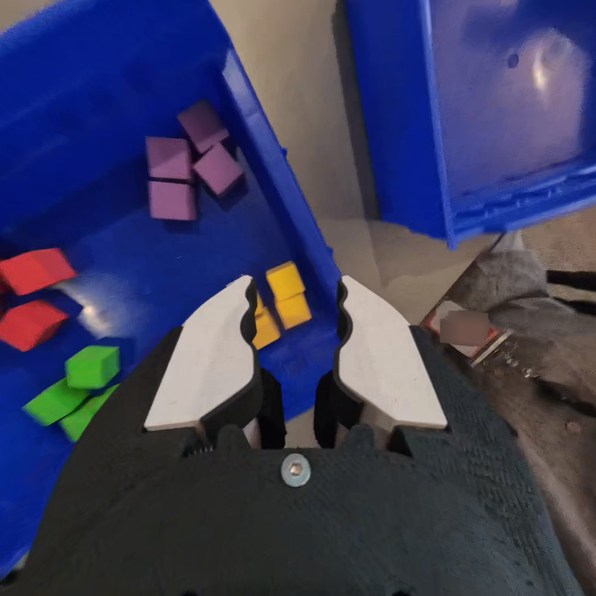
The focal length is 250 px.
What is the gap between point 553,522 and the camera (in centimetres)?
24.8

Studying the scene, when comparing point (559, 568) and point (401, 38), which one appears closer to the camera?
point (559, 568)

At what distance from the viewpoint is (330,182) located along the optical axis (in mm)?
219

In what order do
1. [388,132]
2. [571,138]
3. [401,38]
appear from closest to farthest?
[401,38] < [388,132] < [571,138]

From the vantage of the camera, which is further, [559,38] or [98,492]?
[559,38]

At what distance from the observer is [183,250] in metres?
0.22

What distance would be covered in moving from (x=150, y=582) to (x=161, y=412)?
0.107 ft

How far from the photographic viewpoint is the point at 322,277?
190 millimetres

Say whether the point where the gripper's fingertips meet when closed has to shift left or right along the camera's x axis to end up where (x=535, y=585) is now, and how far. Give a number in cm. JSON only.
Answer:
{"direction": "right", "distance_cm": 3.6}

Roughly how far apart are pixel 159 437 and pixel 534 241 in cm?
151.8

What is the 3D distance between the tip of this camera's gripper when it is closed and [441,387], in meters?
0.09

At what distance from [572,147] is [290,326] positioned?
1.050ft

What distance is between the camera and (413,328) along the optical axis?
9.1cm

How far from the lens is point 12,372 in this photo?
220 mm

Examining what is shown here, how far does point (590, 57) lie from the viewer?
21.8 cm

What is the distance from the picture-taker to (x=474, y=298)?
1.351ft

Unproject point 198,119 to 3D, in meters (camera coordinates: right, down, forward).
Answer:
(-0.068, -0.122, 0.171)

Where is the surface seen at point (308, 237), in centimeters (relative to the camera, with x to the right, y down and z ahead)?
(0.8, -4.3, 17.9)

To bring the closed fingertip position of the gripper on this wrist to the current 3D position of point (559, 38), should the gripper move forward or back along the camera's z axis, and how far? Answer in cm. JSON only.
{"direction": "forward", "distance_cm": 6.7}

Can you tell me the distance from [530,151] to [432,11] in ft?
0.49

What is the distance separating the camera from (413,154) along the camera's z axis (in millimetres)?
154

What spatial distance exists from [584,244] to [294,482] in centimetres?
171.6

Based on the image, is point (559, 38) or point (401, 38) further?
point (559, 38)

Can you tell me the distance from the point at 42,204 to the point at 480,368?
50.2cm

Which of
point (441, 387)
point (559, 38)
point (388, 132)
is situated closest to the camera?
point (441, 387)

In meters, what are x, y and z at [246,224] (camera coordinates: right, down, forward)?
(-0.045, -0.064, 0.219)

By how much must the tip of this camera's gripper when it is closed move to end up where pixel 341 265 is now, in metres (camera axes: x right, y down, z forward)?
(0.043, -0.022, 0.100)
